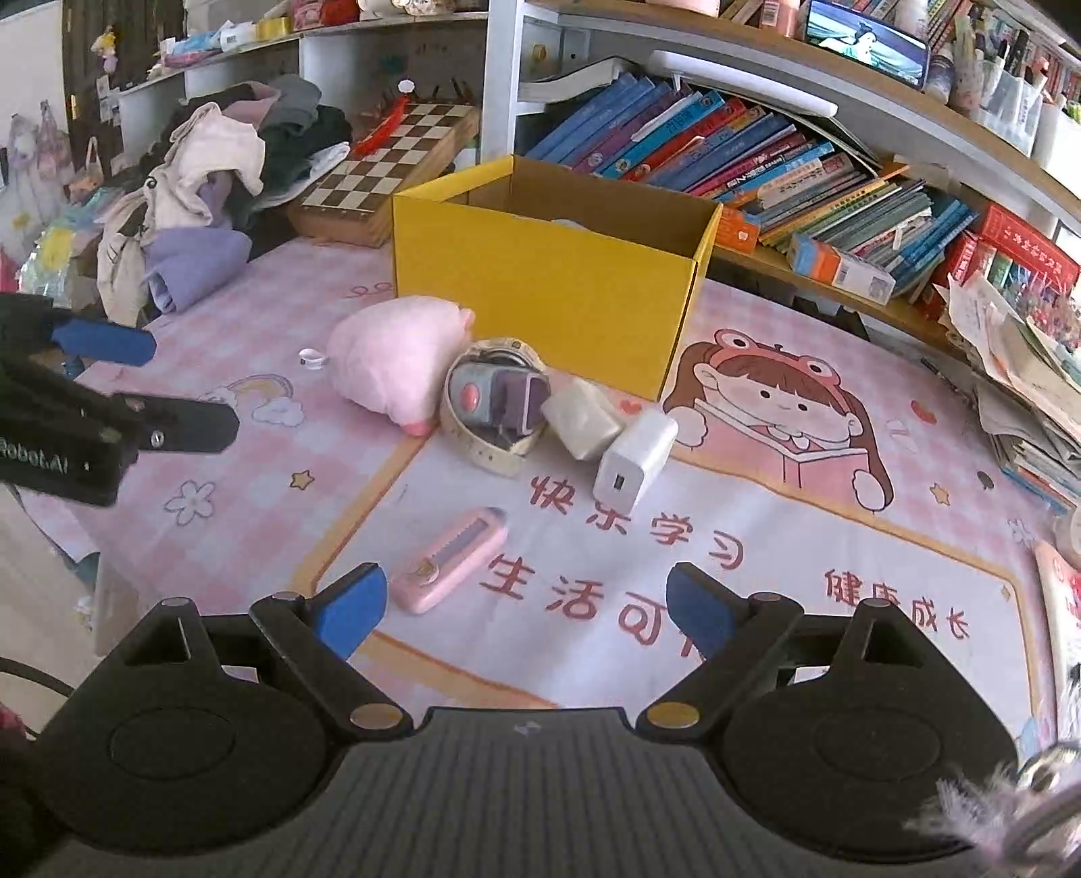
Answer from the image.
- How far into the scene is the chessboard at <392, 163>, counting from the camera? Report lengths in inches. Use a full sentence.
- The distance between the lens and the chessboard at <392, 163> is 22.0 in.
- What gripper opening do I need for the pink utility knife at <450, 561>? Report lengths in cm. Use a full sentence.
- In reality, the pink utility knife at <450, 561> is 2.4 cm wide.
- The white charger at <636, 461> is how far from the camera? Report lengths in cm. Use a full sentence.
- From the viewpoint of this photo, the white charger at <636, 461> is 27.0 cm away.
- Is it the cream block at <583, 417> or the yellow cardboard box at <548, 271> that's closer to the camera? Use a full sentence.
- In this photo, of the cream block at <583, 417> and the yellow cardboard box at <548, 271>, the one closer to the camera is the cream block.
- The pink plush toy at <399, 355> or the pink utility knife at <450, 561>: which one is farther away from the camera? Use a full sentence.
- In terms of distance to the camera, between the pink plush toy at <399, 355> and the pink utility knife at <450, 561> the larger belongs to the pink plush toy.
